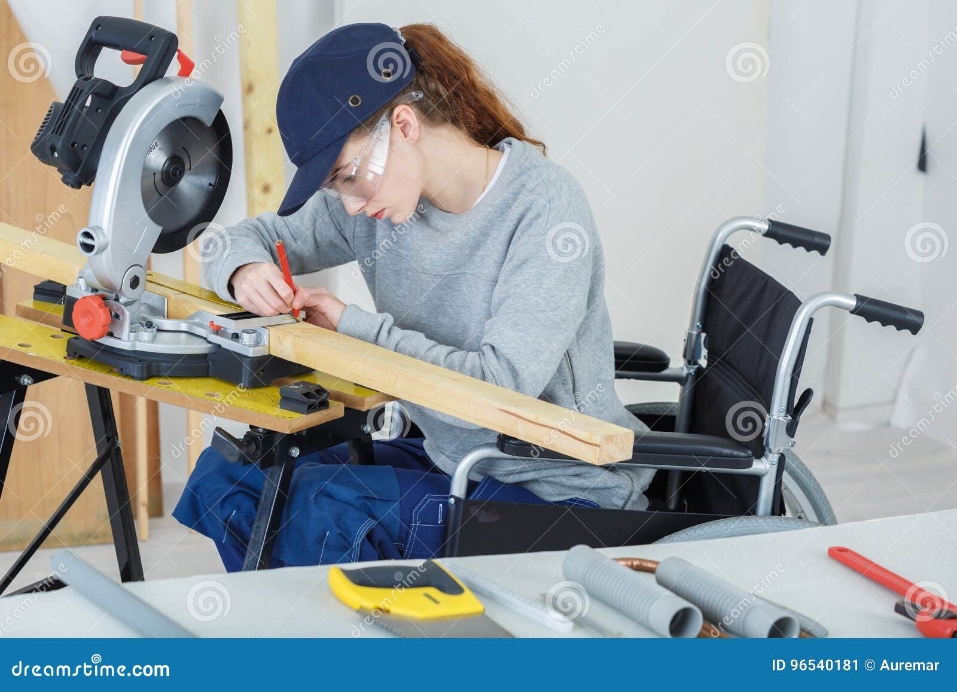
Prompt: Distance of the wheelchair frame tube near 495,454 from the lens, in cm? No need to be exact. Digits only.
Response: 223

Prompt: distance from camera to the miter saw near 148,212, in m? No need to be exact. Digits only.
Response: 2.17

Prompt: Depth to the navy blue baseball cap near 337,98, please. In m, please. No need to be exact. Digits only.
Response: 2.22

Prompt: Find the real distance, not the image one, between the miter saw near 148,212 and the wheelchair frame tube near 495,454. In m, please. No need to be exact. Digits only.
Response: 0.62

